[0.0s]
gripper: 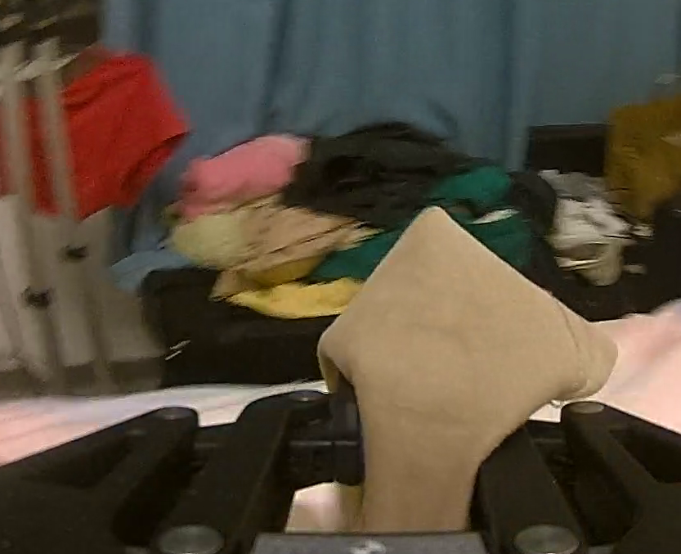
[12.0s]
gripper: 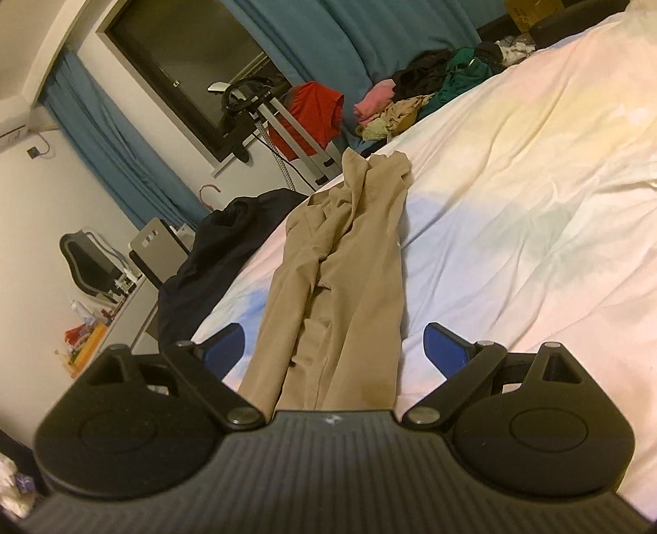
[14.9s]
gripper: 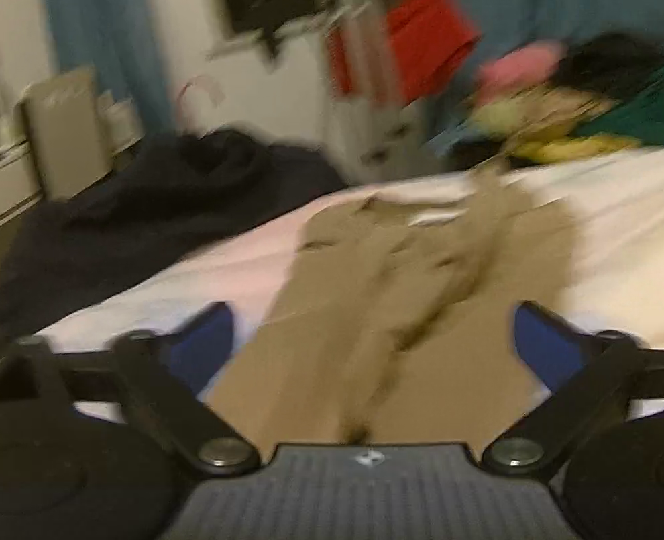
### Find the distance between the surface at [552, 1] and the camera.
117.7 cm

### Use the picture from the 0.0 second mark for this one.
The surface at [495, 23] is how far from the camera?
133.8 cm

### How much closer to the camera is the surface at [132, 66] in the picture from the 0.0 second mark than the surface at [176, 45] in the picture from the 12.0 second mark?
47.0 cm

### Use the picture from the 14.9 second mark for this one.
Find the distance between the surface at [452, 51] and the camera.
105.8 cm

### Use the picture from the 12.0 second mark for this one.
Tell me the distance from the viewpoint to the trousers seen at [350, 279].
35.9 cm

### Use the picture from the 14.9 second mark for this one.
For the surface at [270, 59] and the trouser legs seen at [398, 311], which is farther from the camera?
The surface at [270, 59]

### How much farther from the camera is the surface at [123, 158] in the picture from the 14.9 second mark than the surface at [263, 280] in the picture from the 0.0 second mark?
60.1 cm

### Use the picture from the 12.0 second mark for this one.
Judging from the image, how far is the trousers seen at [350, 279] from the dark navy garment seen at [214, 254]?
39.3 cm

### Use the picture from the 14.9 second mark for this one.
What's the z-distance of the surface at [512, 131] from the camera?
110.2 cm

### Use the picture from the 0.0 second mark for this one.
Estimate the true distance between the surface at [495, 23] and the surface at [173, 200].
85.5 cm

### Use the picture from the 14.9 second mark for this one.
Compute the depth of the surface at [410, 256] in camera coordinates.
39.6 cm

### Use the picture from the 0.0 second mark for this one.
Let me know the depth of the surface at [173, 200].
118.9 cm

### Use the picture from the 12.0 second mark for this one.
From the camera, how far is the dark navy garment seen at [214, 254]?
63.7 cm

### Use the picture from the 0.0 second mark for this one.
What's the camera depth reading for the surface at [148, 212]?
118.5 cm

